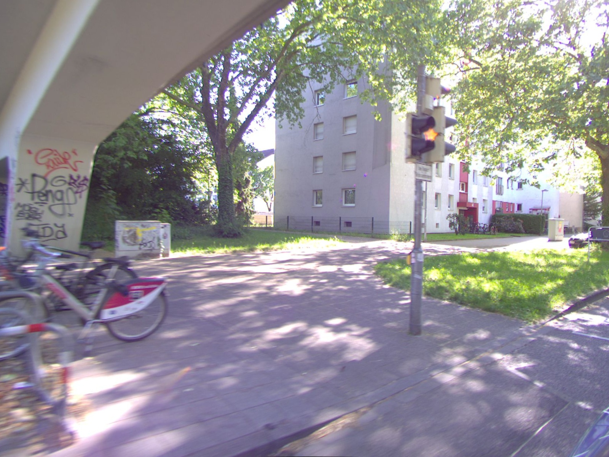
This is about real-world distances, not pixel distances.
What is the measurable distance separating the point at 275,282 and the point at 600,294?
6.89m

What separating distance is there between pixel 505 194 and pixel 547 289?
42.2 meters

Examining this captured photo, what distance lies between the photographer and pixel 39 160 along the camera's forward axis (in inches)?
373

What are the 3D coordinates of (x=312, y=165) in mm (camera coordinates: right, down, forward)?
(677, -5233, 32399)

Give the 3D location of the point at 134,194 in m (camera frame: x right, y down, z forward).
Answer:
(-8.59, -1.64, 19.28)

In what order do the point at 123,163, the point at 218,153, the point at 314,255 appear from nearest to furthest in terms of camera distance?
the point at 314,255
the point at 218,153
the point at 123,163

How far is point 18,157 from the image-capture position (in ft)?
30.1

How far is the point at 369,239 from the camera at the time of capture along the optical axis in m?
20.2

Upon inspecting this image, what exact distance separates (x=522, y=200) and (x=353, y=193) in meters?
29.7

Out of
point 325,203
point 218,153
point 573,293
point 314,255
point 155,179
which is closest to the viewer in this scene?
point 573,293

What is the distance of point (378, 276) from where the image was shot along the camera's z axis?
894 cm

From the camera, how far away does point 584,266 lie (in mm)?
11370

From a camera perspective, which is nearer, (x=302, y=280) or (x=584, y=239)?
(x=302, y=280)

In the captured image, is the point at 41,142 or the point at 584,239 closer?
the point at 41,142

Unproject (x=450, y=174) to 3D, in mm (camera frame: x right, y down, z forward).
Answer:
(13179, -4622, 33717)

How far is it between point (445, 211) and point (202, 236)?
23.7m

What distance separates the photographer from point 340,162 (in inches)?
1187

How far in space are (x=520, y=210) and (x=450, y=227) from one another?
66.2 ft

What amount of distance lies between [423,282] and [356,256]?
163 inches

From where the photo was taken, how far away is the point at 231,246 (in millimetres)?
13419

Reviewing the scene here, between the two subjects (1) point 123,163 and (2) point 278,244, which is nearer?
(2) point 278,244

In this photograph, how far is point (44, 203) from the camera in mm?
9991

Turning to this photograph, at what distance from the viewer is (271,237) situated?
18.1 m
